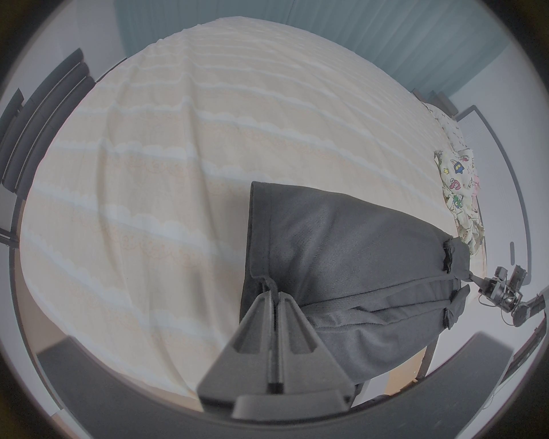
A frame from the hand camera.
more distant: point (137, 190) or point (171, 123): point (171, 123)
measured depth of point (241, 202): 5.3 in
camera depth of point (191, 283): 4.2 in
